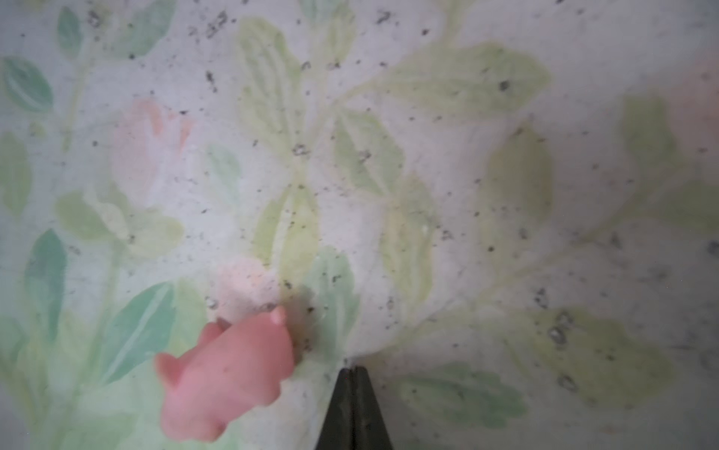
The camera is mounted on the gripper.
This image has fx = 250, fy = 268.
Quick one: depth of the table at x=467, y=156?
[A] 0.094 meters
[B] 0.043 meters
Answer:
A
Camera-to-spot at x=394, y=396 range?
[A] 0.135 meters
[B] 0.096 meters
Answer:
B
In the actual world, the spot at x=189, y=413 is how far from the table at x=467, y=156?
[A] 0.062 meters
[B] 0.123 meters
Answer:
B
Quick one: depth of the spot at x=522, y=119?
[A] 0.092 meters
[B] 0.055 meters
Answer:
A
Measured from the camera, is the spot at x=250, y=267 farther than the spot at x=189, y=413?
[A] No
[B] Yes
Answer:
B
